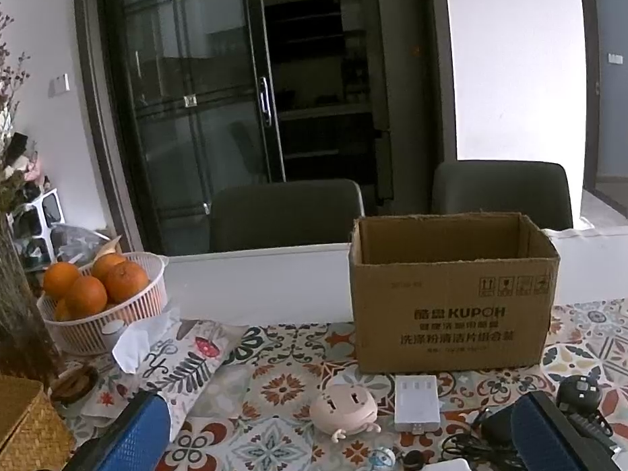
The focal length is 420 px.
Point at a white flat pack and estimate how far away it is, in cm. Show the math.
Position in the image: (416, 402)
Opposite edges: (393, 404), (440, 404)
Span in pixels = 440 - 393 = 47 px
Physical span ≈ 5.1 cm
Distance from the camera = focal length * physical span / span in pixels = 420 * 5.1 / 47 = 45.6 cm
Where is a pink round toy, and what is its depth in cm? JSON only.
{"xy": [343, 409], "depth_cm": 41.0}
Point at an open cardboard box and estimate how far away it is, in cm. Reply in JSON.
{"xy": [453, 317], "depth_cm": 44.7}
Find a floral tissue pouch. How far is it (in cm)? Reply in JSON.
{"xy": [184, 365], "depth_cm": 47.0}
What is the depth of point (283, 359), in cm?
55.1
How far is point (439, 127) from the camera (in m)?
1.559
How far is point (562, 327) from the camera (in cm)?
53.5
